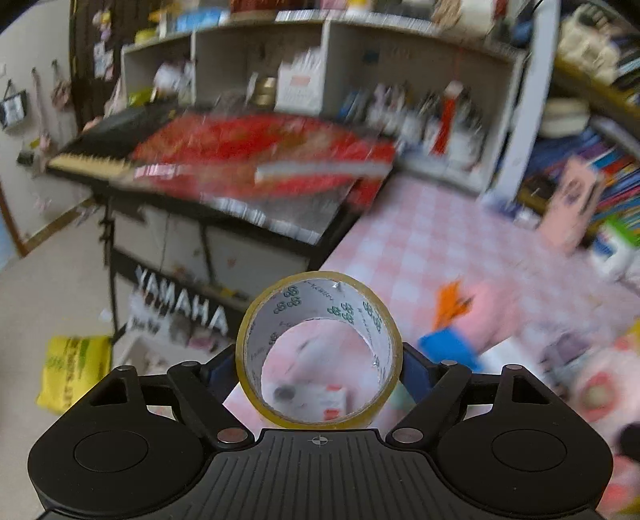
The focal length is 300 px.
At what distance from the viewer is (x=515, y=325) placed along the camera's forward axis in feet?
0.752

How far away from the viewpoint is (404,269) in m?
0.322

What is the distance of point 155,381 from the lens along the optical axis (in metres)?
0.083

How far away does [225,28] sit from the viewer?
615 millimetres

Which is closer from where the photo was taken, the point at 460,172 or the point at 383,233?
the point at 383,233

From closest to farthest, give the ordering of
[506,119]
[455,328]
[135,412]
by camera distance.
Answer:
[135,412] < [455,328] < [506,119]

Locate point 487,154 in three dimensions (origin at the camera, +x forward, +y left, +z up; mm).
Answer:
(546, -365, 267)

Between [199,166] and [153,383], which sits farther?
[199,166]

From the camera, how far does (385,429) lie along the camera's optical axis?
0.615 feet

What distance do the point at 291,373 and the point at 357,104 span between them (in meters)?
0.646

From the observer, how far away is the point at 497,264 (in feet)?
1.150

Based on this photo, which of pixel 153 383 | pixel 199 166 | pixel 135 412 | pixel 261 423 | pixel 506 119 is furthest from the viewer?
pixel 506 119

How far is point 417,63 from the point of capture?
2.015 feet

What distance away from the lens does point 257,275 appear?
1.042m

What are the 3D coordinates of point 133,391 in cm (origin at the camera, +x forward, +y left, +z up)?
(7.0, 5.5, -3.4)

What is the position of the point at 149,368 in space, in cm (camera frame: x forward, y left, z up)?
(88.9, 60.5, -32.3)

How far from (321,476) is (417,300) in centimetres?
25.9

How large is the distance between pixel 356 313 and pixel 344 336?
0.324ft

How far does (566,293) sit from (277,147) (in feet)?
1.581

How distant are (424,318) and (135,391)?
251 millimetres

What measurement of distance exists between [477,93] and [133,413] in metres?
0.842

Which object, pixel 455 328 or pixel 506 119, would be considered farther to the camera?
pixel 506 119

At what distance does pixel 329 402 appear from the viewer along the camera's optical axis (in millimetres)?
187
